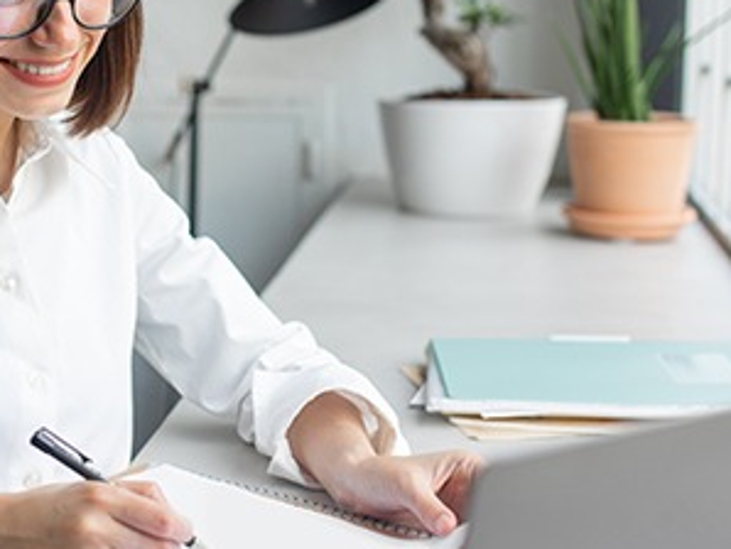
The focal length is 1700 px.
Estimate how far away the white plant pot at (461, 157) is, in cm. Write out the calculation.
Endpoints: (384, 152), (559, 152)
Physical span: about 29.8 cm
Span in pixels = 559 - 384 = 175 px
Distance = focal length * physical span / span in pixels = 1700 * 29.8 / 175 = 289.5 cm
